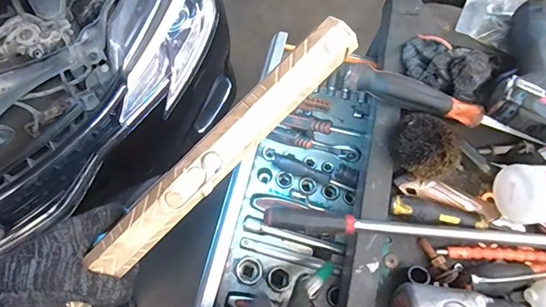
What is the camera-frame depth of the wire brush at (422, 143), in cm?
51.9
